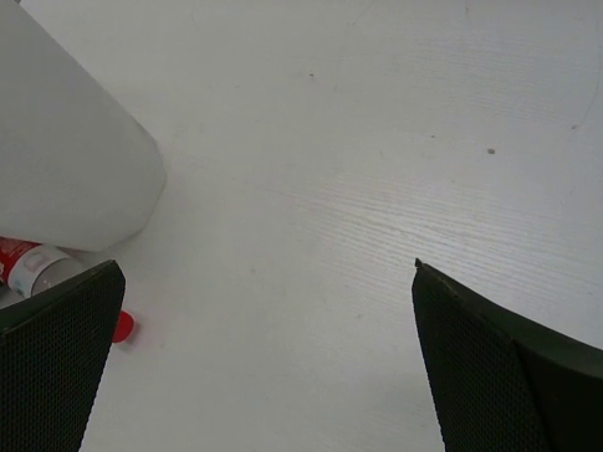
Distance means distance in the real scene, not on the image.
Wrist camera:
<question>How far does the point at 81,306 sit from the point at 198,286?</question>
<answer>39.2 centimeters</answer>
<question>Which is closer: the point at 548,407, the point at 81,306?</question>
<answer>The point at 548,407</answer>
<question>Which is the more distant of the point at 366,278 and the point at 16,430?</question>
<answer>The point at 366,278</answer>
